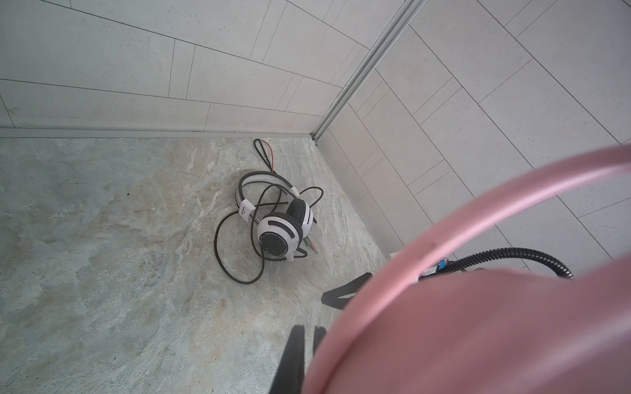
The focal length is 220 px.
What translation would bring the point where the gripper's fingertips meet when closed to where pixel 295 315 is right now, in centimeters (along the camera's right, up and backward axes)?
(-1.9, -16.7, -39.1)

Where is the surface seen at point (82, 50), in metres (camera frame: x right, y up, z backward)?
(-0.359, 0.242, -0.357)

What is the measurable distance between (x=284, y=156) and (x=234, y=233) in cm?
33.2

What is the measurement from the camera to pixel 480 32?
546 millimetres

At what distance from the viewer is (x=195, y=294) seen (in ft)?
1.310

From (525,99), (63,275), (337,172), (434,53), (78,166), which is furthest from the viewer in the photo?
(337,172)

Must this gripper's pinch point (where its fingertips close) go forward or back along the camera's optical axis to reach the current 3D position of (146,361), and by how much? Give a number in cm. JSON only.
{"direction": "forward", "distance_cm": 22.9}

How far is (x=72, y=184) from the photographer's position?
1.243 ft

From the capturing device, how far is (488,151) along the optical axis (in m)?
0.581

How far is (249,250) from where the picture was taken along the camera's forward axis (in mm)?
499

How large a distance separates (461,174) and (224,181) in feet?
2.159

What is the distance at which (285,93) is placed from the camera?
668 mm

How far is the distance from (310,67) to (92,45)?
476 mm

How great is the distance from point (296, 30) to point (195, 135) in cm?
34.5

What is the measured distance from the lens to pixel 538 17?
1.581ft

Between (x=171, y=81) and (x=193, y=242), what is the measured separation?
1.065ft

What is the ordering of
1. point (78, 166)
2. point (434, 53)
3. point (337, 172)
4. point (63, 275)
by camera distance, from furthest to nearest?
point (337, 172)
point (434, 53)
point (78, 166)
point (63, 275)

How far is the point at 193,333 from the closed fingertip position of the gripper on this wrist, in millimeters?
363

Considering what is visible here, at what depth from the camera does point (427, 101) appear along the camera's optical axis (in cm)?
65.0

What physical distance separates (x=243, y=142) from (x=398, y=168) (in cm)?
51.3

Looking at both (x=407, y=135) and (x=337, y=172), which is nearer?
(x=407, y=135)

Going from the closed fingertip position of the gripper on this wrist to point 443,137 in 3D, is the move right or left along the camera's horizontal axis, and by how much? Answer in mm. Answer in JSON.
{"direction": "right", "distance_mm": 405}

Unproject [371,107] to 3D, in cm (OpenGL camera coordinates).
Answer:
(23.2, 33.1, -76.5)

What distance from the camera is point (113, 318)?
1.070 ft

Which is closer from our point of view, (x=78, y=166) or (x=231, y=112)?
(x=78, y=166)

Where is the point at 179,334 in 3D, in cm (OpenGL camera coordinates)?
(-20.4, -19.0, -36.0)
